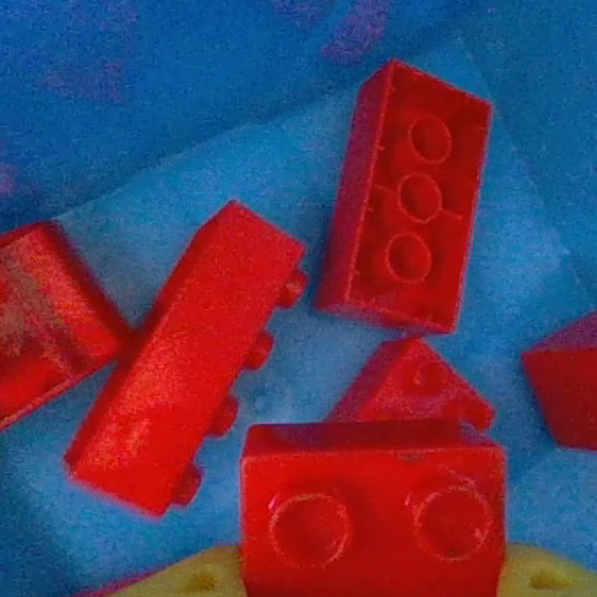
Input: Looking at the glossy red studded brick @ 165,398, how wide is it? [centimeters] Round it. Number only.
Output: 2
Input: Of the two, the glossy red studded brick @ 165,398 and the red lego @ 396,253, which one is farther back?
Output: red lego
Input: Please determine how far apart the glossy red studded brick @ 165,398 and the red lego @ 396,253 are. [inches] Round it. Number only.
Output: 3
